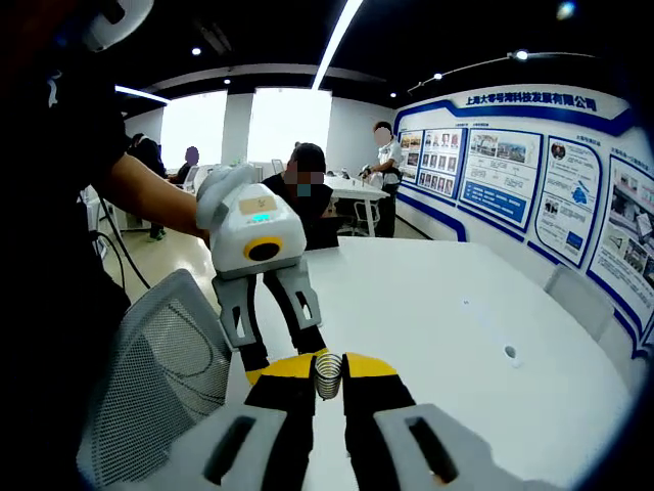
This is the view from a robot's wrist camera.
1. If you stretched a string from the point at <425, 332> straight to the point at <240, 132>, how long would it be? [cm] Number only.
490.6
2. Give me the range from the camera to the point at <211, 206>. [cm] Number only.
13.1
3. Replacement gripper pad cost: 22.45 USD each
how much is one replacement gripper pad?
22.45 USD
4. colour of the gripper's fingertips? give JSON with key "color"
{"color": "yellow"}
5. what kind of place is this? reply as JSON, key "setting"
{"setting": "office"}
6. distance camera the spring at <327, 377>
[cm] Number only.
10.4
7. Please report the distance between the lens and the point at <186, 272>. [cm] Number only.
29.5
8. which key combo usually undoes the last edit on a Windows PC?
Ctrl+Z
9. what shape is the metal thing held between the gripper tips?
a coiled cylinder
